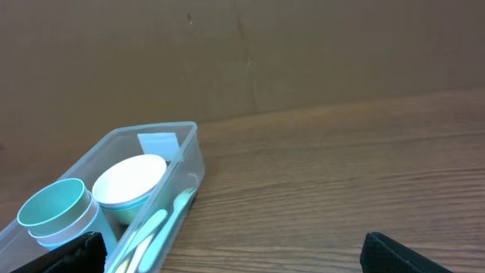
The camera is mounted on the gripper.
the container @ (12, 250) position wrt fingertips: 26.6 centimeters left, 17.6 centimeters down, 17.2 centimeters forward.
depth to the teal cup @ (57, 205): 35.2 centimeters.
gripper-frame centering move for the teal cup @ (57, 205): 22.7 centimeters left, 14.2 centimeters down.
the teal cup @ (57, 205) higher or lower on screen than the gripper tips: Higher.
